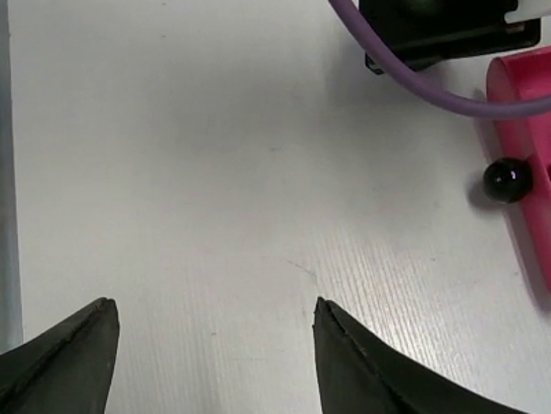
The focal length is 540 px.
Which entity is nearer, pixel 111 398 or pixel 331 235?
pixel 111 398

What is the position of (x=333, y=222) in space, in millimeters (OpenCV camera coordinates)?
(40, 11, 388)

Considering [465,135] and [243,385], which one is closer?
[243,385]

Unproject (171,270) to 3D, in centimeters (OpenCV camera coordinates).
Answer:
(-7.5, 4.5, 37.7)

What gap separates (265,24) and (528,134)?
0.222 metres

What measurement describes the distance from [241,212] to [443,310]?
0.154m

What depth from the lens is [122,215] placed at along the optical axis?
39.5 cm

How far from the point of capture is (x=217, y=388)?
344 mm

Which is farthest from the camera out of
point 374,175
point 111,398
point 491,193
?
point 374,175

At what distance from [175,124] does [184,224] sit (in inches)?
3.34

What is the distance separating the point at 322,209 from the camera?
392 mm

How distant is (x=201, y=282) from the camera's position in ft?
1.224

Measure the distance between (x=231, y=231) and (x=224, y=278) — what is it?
3.5cm

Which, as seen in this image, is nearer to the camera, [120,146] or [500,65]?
[500,65]

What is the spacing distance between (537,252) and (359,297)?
4.79 inches

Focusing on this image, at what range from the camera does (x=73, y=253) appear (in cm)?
38.4

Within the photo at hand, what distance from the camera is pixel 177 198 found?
15.71 inches

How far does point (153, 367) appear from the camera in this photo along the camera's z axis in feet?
1.150

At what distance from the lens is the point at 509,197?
0.364 metres

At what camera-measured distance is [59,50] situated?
0.456m

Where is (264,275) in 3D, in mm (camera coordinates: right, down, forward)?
(-8, 48, 374)

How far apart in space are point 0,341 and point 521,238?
0.370 metres

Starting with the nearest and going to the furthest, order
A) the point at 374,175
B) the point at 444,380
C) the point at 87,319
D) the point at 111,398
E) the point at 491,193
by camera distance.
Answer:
the point at 444,380 < the point at 87,319 < the point at 111,398 < the point at 491,193 < the point at 374,175
